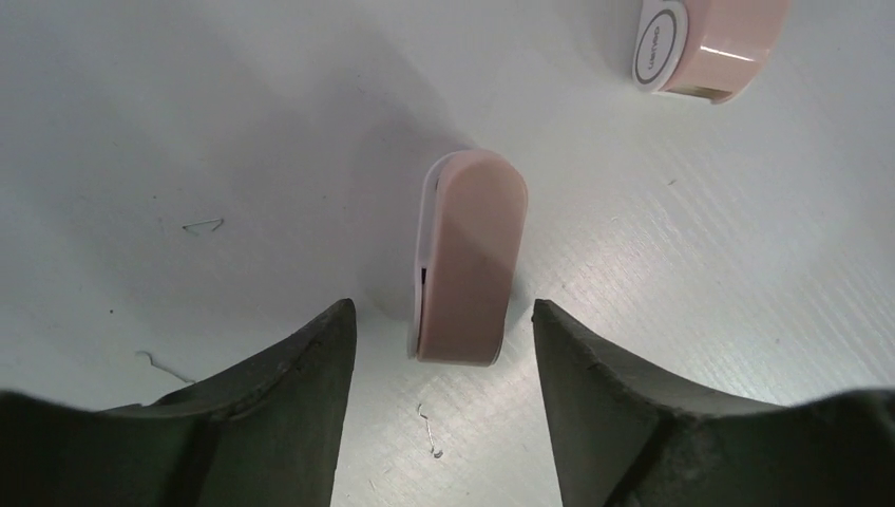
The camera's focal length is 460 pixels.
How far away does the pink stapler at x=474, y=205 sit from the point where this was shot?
11.2 cm.

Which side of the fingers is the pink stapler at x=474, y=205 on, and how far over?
Right by 0.8 cm.

